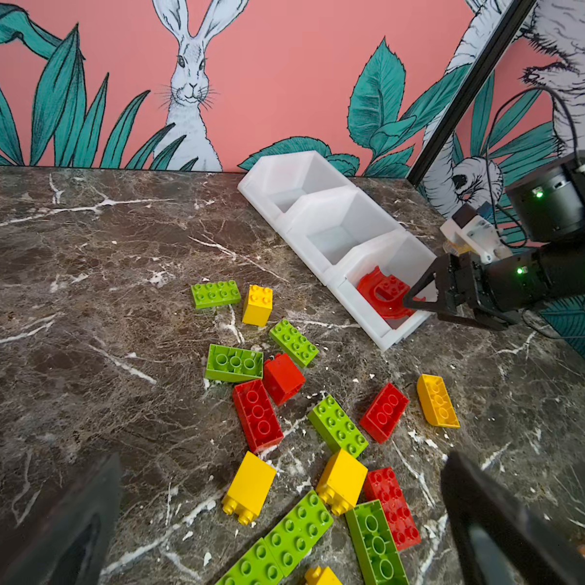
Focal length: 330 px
To slide the yellow lego at (x=252, y=482) toward the green brick at (x=340, y=433), which way should I push it, right or left, from the camera's view?
right
If the yellow brick at (x=343, y=476) is struck on the side facing toward the yellow lego at (x=252, y=482), which way does it get knocked from the camera's view, right or left?
right
